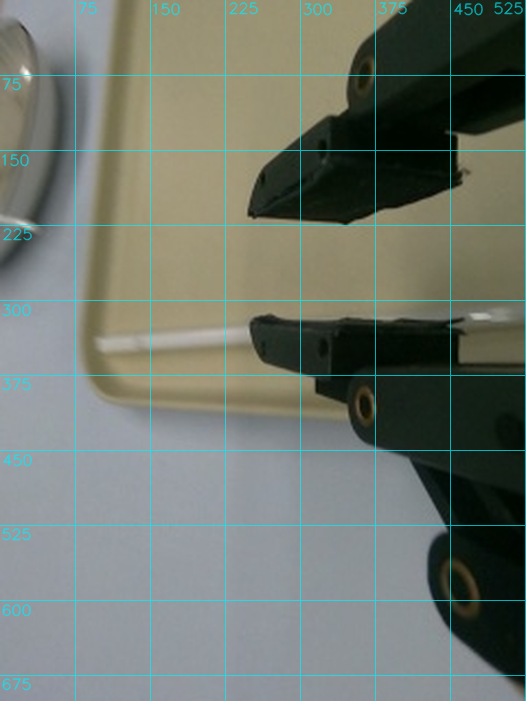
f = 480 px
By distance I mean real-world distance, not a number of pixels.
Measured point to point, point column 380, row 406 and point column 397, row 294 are 81 mm apart.
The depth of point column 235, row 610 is 169 mm.
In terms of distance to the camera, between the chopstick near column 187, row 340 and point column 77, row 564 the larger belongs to point column 77, row 564.
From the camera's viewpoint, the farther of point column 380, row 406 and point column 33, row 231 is point column 33, row 231.
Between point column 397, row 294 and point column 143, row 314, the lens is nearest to point column 397, row 294.
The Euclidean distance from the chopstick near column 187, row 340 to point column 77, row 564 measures 127 mm.
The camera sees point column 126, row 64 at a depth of 241 mm.
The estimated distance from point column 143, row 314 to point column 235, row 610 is 124 mm.
